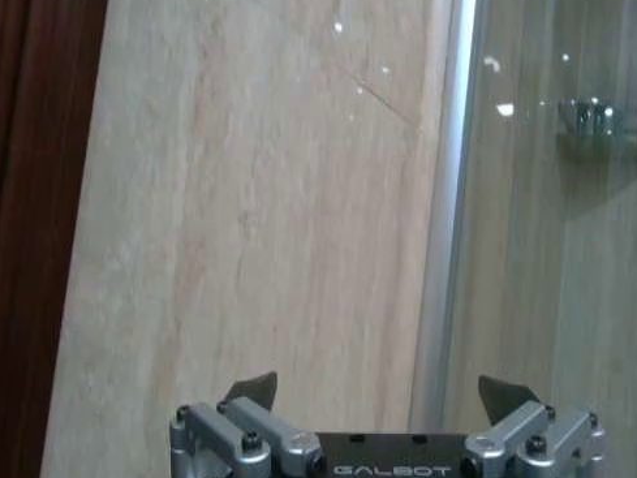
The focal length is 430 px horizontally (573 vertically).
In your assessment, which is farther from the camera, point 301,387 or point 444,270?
point 444,270

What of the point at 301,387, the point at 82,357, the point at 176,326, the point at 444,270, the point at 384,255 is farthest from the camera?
the point at 444,270

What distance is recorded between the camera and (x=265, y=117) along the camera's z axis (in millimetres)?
434

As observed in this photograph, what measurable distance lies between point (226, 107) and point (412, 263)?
0.346 metres

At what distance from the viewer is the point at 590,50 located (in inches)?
22.56

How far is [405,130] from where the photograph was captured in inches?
23.92

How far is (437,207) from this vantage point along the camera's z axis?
65.9 centimetres

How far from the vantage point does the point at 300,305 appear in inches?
18.83

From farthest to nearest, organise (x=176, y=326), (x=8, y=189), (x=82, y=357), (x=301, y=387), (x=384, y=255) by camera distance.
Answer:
1. (x=384, y=255)
2. (x=301, y=387)
3. (x=176, y=326)
4. (x=82, y=357)
5. (x=8, y=189)

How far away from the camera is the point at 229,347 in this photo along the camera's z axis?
1.370 ft

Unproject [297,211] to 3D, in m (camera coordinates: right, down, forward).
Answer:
(-0.021, -0.022, 0.468)

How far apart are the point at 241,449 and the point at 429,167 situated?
1.889 feet

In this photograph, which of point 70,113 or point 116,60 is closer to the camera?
point 70,113

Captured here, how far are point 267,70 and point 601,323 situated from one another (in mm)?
468

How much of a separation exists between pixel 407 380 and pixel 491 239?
208 mm

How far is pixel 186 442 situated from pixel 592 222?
568mm

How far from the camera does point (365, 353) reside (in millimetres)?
565

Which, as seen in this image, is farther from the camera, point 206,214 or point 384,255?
point 384,255

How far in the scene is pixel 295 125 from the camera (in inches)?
18.17

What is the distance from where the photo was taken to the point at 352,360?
0.546 m

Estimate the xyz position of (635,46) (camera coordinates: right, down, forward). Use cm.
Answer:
(42.5, -19.5, 53.4)

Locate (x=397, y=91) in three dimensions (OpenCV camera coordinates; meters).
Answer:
(0.112, -0.154, 0.587)

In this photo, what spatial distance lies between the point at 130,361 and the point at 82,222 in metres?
0.090
